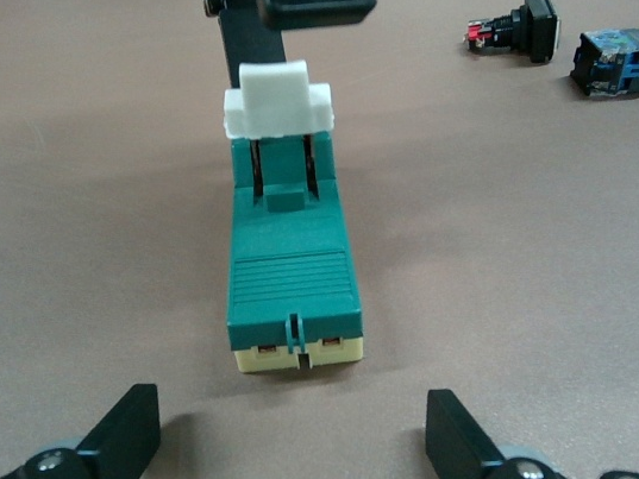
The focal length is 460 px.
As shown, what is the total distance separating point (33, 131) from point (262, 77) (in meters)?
0.215

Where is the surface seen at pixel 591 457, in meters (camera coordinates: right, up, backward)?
(0.082, -0.065, -0.136)

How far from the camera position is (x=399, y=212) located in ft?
0.729

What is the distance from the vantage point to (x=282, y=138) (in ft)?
0.595

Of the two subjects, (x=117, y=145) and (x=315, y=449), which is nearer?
(x=315, y=449)

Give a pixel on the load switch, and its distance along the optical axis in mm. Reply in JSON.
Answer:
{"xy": [293, 275], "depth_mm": 157}

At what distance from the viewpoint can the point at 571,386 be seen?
15.3 centimetres

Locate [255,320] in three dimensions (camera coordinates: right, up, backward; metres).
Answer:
(-0.020, -0.025, -0.145)

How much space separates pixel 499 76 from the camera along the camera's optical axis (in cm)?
32.0

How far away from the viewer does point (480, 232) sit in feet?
0.687

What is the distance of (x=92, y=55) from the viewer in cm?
39.1

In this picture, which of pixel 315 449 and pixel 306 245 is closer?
pixel 315 449

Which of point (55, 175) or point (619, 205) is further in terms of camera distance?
point (55, 175)

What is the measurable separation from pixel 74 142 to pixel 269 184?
0.565 feet

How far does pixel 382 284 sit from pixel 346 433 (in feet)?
0.210

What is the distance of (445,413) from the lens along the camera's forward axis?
132mm

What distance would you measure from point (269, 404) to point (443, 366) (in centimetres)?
6.2

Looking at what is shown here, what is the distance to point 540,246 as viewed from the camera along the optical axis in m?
0.200
